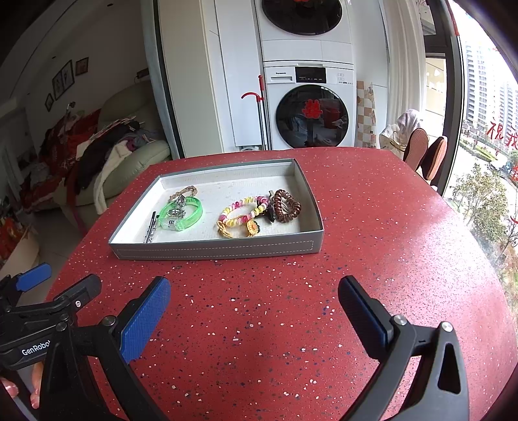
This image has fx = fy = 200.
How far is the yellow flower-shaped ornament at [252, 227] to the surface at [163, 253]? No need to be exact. Going straight from the yellow flower-shaped ornament at [252, 227] to the surface at [163, 253] covers 118 millimetres.
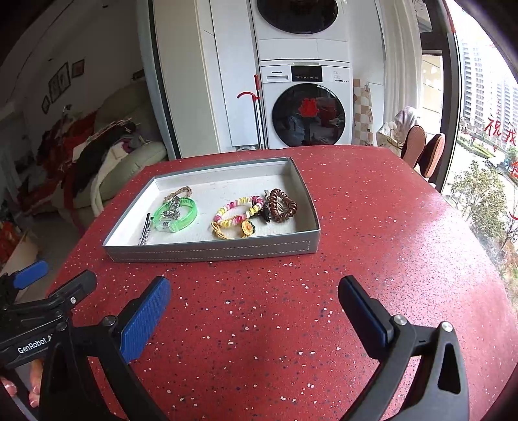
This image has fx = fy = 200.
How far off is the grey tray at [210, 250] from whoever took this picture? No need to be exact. The range from the camera to the grey tray at [210, 250] is 217 millimetres.
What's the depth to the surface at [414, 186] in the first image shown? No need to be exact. The surface at [414, 186] in the first image shown appears at a camera distance of 313 millimetres.
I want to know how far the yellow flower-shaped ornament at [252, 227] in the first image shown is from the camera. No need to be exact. The distance from the camera to the yellow flower-shaped ornament at [252, 227] in the first image shown is 252 millimetres.
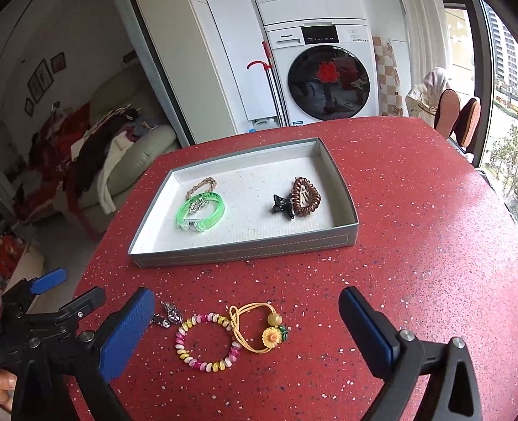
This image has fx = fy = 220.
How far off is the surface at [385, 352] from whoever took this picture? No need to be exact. The surface at [385, 352] appears at a camera distance of 57 millimetres.
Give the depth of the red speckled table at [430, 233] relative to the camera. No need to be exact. Looking through the camera, the red speckled table at [430, 233] is about 209 millimetres away.
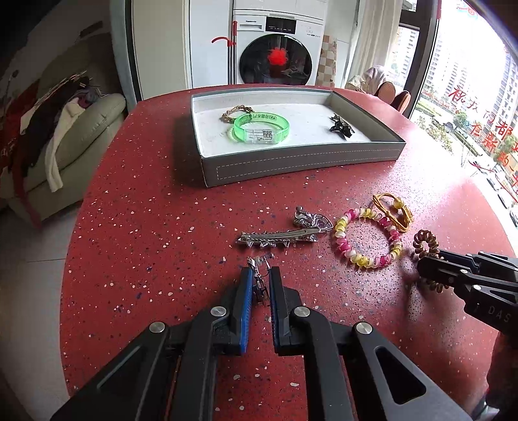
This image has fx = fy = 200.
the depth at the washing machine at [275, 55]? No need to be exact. The camera is separated from the washing machine at [275, 55] by 947 millimetres.
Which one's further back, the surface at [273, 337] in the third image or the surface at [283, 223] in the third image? Of the surface at [273, 337] in the third image and the surface at [283, 223] in the third image, the one farther from the camera is the surface at [283, 223] in the third image.
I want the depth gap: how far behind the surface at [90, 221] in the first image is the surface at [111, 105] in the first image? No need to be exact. The extra depth of the surface at [111, 105] in the first image over the surface at [90, 221] in the first image is 186 millimetres.
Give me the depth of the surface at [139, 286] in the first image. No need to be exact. The surface at [139, 286] in the first image sits 213 millimetres from the camera.
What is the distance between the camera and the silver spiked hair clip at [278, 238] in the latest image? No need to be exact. The silver spiked hair clip at [278, 238] in the latest image lies at roughly 151 millimetres from the camera.
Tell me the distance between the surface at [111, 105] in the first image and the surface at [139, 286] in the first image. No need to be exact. The distance from the surface at [111, 105] in the first image to the surface at [139, 286] in the first image is 1859 millimetres.
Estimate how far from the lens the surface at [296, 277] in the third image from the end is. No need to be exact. In camera coordinates, the surface at [296, 277] in the third image from the end has a depth of 202 millimetres.
